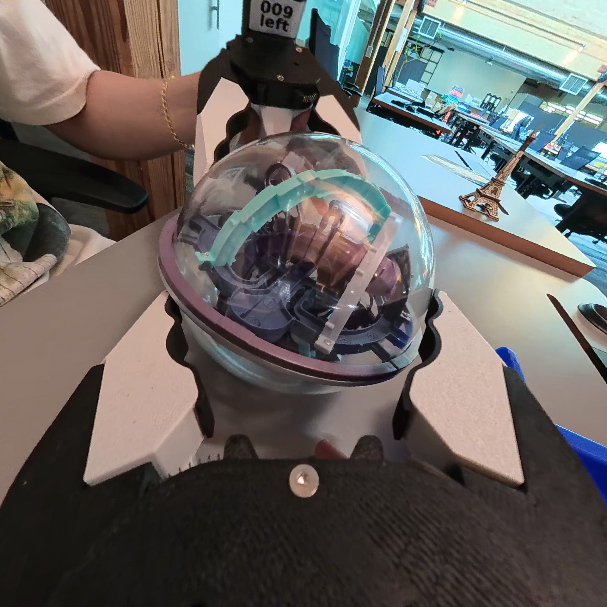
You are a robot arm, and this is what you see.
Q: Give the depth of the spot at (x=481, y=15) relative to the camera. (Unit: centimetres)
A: 434.1
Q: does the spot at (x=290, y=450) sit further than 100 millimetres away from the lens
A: yes
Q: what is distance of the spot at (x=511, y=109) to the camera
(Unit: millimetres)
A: 4747
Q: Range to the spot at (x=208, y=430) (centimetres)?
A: 7.7
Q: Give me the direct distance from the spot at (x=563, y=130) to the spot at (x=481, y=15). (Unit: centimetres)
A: 240.4
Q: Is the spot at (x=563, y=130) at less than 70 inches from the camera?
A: no
